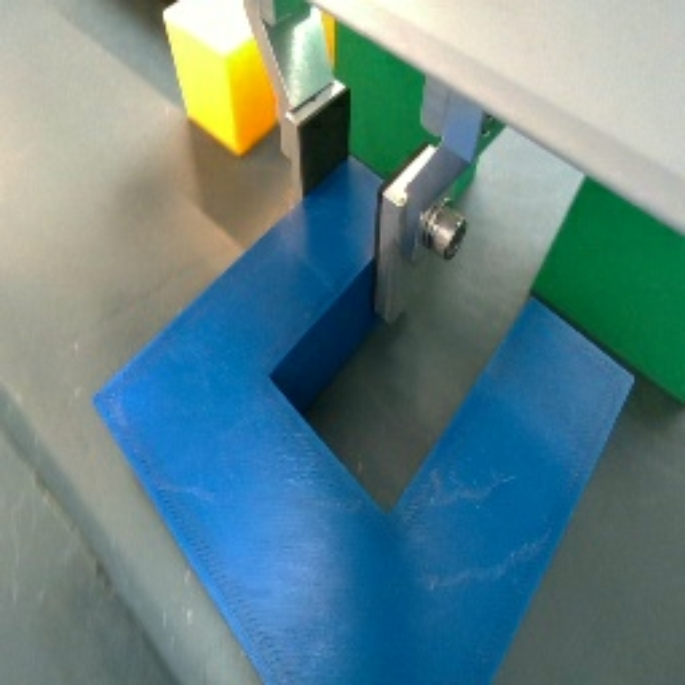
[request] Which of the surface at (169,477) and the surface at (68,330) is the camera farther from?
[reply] The surface at (68,330) is further.
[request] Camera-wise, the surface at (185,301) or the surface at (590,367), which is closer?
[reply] The surface at (590,367) is closer.
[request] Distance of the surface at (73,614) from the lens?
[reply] Looks like 3.9 inches.
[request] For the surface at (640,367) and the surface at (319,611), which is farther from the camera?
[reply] That would be the surface at (640,367).
